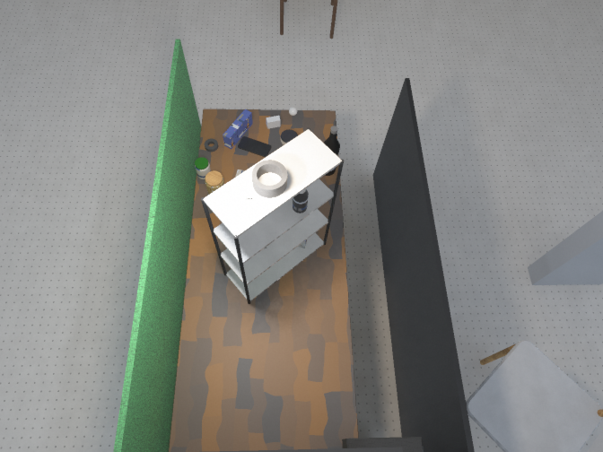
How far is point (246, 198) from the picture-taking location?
1.33 metres

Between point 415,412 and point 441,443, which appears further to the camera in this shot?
point 415,412

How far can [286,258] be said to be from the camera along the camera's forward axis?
1920mm

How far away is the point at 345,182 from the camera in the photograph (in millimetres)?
2850

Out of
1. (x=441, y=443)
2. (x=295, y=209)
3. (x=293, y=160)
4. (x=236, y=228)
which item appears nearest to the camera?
(x=236, y=228)

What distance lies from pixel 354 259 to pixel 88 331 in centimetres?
149.6

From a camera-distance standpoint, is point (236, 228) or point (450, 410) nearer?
point (236, 228)

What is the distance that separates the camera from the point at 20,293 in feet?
8.00

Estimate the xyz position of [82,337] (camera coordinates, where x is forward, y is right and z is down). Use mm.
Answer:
(2346, -1146, 582)

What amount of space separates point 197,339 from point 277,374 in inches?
13.44

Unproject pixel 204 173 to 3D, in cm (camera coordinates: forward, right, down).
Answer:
(204.5, -44.4, -24.0)

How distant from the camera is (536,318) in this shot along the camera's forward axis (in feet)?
8.20

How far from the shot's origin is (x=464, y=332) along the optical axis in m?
2.45

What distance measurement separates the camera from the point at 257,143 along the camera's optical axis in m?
2.19

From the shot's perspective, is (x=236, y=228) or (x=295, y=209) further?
(x=295, y=209)

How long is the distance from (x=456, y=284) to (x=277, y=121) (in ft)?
4.47

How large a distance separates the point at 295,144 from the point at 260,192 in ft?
0.72

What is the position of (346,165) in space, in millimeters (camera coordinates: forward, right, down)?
(2909, 292, -394)

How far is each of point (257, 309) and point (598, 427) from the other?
6.079 ft

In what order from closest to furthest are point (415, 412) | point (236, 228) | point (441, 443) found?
point (236, 228) → point (441, 443) → point (415, 412)

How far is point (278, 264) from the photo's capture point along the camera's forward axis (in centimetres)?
190.7

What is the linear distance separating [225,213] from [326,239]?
69.3 centimetres

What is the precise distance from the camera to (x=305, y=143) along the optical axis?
1437 millimetres
